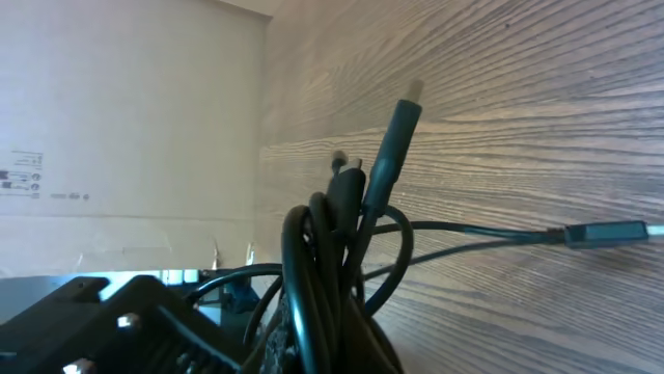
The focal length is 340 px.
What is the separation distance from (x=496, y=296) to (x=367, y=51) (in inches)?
14.42

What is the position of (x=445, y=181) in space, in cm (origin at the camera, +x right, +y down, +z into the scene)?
(11.9, -0.4, 34.4)

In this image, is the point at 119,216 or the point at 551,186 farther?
the point at 119,216

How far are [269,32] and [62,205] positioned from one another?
28.29 inches

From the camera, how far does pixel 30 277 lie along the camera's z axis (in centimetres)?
81.2

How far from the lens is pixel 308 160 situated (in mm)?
668

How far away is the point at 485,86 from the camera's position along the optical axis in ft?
1.00

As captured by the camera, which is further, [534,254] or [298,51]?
[298,51]

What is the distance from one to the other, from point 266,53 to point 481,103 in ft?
2.77

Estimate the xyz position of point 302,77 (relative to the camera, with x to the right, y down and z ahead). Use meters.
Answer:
(-0.058, -0.234, 0.729)

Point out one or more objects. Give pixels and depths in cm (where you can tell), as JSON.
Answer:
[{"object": "cables", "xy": [332, 249]}, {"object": "pale cardboard panel", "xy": [136, 94], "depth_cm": 90.9}]

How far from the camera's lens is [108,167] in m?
0.88

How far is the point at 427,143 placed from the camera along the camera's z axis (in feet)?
1.21

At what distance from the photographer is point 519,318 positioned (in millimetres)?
266

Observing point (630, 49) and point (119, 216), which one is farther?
point (119, 216)

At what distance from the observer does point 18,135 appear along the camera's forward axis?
799mm

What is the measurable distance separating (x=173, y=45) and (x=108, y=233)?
54.7cm

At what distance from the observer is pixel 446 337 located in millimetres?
331
